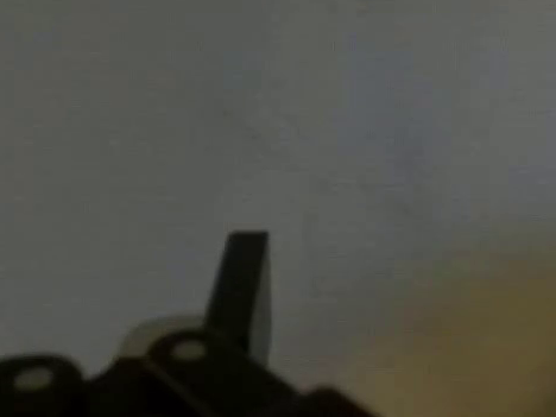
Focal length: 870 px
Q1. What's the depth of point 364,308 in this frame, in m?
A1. I'd say 0.226 metres.

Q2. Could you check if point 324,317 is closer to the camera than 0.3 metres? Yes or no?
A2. yes

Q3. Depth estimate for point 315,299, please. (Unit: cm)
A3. Roughly 22.7 centimetres from the viewpoint.

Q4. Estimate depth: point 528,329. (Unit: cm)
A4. Estimated at 22.4 centimetres.

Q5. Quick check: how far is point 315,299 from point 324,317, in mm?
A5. approx 5 millimetres

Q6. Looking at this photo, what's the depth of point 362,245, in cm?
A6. About 22.1 centimetres from the camera.

